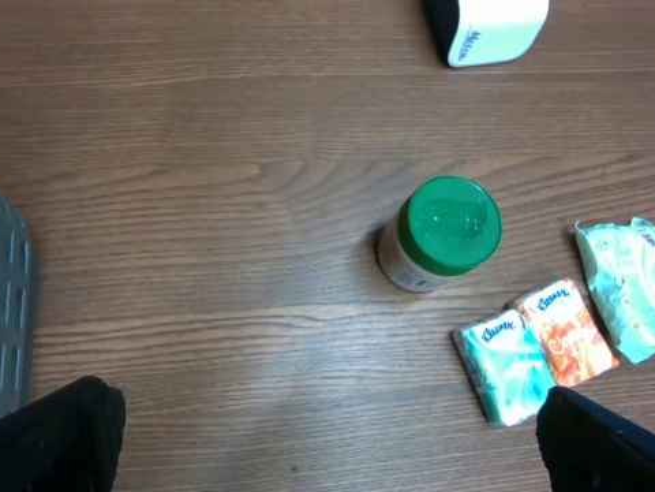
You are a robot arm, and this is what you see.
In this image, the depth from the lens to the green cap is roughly 28.9 centimeters.
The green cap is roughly 6.9 centimeters across.
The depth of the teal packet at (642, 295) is 35.8 centimeters.
